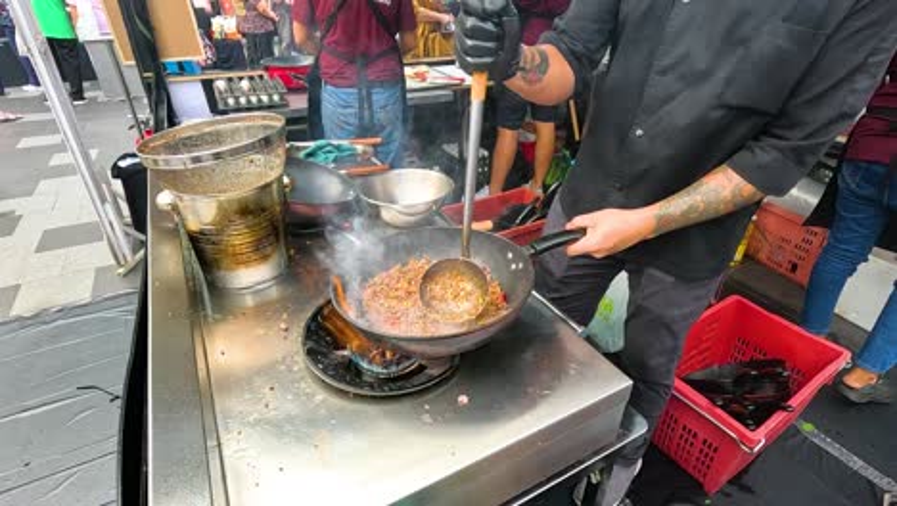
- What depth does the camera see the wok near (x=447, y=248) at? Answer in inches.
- 38.6 inches from the camera.
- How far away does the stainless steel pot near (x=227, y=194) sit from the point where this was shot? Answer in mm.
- That's 876 millimeters.
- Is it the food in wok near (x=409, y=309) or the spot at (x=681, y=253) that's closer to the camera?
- The food in wok near (x=409, y=309) is closer to the camera.
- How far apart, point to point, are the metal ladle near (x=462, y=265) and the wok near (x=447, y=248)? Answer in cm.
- Around 8.4 centimeters.
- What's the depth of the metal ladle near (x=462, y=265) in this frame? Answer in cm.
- It's roughly 90.5 centimeters from the lens.
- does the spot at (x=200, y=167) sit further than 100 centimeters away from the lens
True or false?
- False
